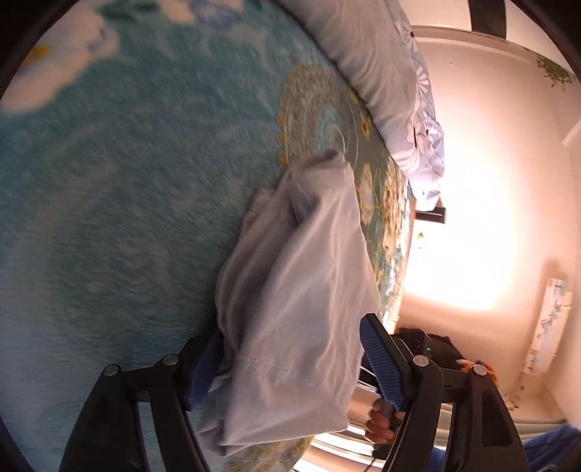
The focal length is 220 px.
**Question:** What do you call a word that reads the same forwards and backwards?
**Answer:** A palindrome

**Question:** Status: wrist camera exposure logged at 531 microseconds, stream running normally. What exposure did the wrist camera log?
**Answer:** The wrist camera logged an exposure of 531 microseconds.

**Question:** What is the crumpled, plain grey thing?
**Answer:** It is a piece of grey cloth, possibly a garment or a towel.

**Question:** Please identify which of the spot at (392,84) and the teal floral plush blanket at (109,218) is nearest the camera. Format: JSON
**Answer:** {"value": "teal floral plush blanket"}

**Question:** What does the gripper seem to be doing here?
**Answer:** It seems to be handling a crumpled grey cloth on a bed, perhaps to pick it up or fold it.

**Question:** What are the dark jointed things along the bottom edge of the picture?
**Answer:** They are the black fingers of the gripper, with blue tips.

